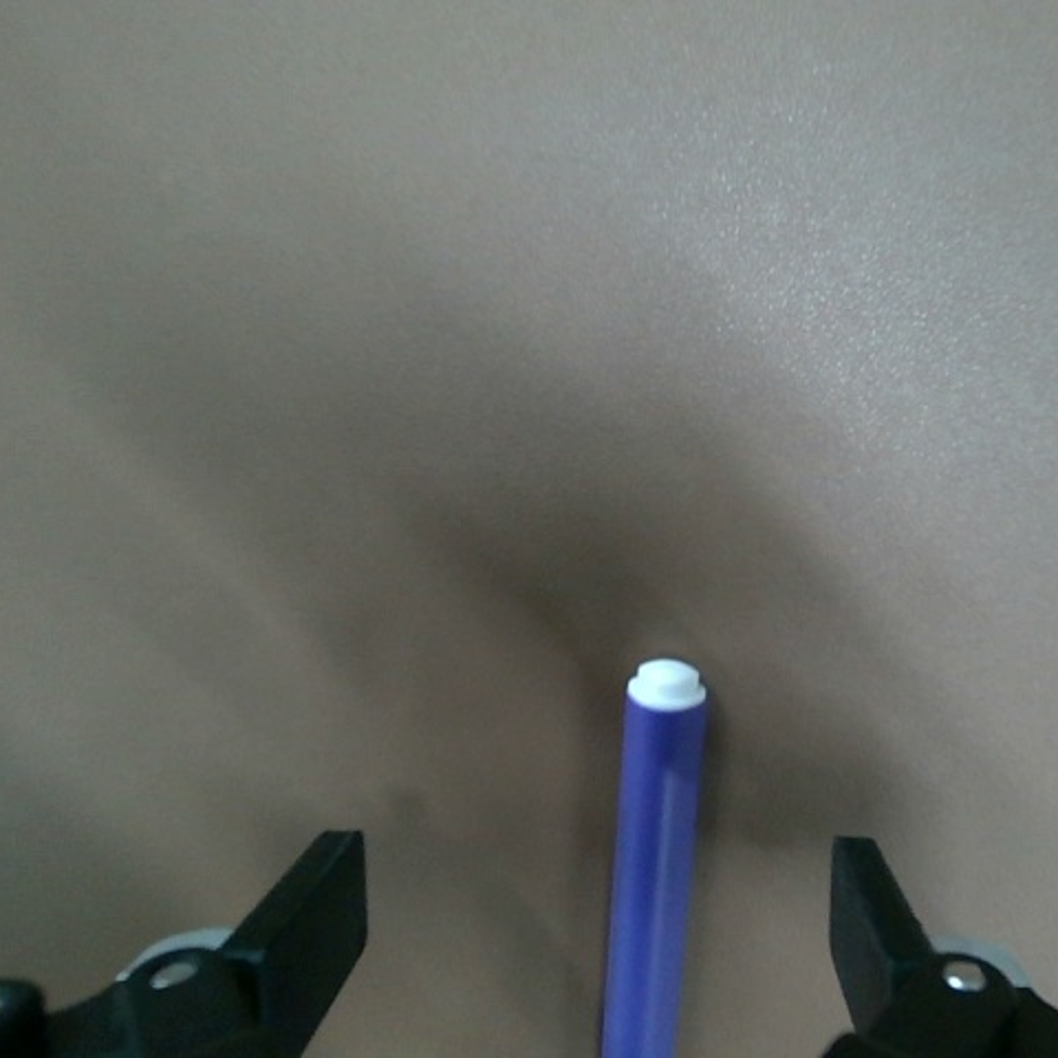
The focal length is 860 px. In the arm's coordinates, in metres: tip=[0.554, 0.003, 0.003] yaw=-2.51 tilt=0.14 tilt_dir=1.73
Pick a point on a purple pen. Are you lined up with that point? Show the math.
Purple pen: pixel (660, 860)
Spot straight below the gripper: (606, 828)
Gap right in the picture ~ 0.012 m
Gap up in the picture ~ 0.001 m
Picture right, in the arm's axes = (cos(yaw), sin(yaw)) = (cos(-2.51), sin(-2.51)) = (-0.807, -0.590)
Picture up, in the arm's axes = (-sin(yaw), cos(yaw)) = (0.590, -0.807)
Move = gap right * picture right + gap up * picture up = 0.012 * (-0.807, -0.590) + 0.001 * (0.590, -0.807) = (-0.009, -0.008) m
New position = tip + move = (0.554, 0.003) + (-0.009, -0.008) = (0.545, -0.005) m
Length of the move = sqrt((-0.009)**2 + (-0.008)**2) = 0.012 m
Lined up (within 0.02 m)? 0.012 < 0.02, so yes
